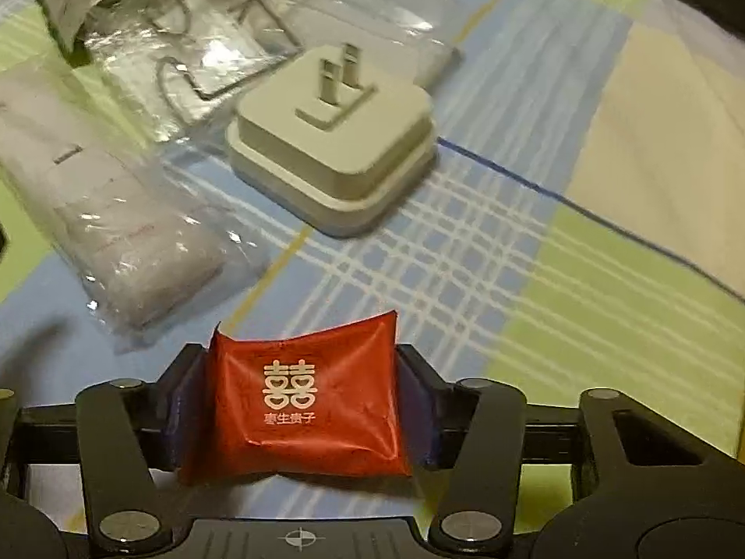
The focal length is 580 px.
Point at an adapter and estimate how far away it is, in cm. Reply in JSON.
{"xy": [340, 147], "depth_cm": 19.0}
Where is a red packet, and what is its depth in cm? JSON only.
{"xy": [301, 408], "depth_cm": 12.8}
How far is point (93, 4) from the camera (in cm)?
24.4
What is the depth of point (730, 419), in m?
0.156
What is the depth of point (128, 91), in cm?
23.2
